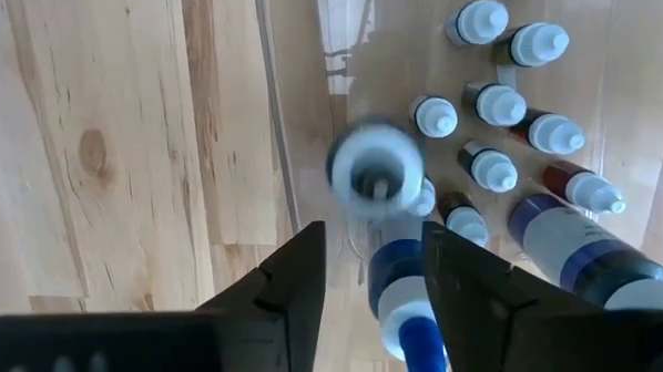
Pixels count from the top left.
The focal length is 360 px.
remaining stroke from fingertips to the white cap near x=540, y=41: 61 mm
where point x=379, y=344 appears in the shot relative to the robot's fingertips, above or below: Below
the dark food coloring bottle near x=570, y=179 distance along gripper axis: 69 mm
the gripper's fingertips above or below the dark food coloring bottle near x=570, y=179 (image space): Below
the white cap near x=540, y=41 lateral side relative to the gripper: Right
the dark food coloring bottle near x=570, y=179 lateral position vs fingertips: Right by 102 mm
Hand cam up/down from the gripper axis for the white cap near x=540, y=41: Up
